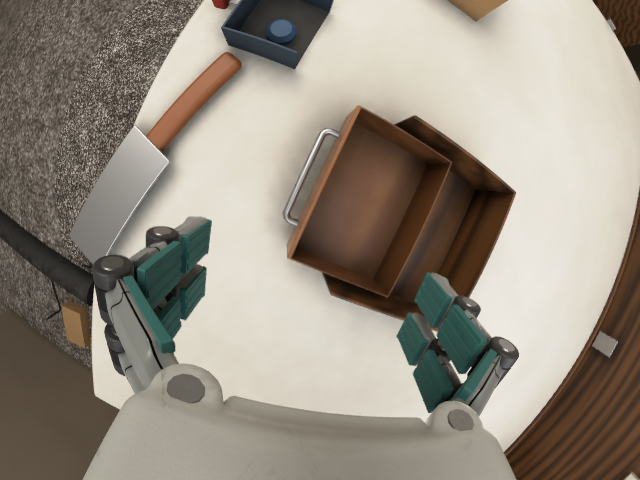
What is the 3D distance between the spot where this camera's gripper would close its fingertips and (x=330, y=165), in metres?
0.137

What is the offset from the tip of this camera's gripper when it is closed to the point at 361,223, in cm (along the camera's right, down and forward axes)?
(5.3, -4.5, 16.9)

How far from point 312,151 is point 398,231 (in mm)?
142

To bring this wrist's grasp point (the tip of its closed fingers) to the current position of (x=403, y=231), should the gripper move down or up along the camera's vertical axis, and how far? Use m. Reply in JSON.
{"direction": "up", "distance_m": 0.035}

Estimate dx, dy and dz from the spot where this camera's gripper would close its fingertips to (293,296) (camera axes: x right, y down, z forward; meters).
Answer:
(-0.029, 0.045, 0.184)

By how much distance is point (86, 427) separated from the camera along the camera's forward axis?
2.365 ft

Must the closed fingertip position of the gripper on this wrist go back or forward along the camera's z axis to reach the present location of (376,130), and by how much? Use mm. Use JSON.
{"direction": "forward", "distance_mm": 135}

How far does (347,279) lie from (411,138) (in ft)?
0.525

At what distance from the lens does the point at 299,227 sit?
0.858 feet

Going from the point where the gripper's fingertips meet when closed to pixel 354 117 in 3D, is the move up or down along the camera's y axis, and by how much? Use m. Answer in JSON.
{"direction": "up", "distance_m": 0.141}

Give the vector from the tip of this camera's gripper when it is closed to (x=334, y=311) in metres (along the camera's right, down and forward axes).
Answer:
(0.023, 0.068, 0.196)

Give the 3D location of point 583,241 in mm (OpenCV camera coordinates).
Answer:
(583, 3, 396)

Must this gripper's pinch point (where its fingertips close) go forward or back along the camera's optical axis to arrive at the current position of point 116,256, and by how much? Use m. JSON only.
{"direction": "back", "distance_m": 0.073}

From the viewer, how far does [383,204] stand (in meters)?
0.314

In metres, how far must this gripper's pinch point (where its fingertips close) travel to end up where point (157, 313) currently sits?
0.082

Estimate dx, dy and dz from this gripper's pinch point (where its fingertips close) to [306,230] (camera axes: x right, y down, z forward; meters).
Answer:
(-0.012, -0.036, 0.163)

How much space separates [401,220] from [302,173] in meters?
0.138

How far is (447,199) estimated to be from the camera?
1.065 feet

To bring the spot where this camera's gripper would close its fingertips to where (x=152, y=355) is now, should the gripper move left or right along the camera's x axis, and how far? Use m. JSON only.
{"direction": "left", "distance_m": 0.036}

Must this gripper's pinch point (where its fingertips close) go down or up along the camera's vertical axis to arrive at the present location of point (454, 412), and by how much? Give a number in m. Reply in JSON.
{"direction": "down", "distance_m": 0.017}
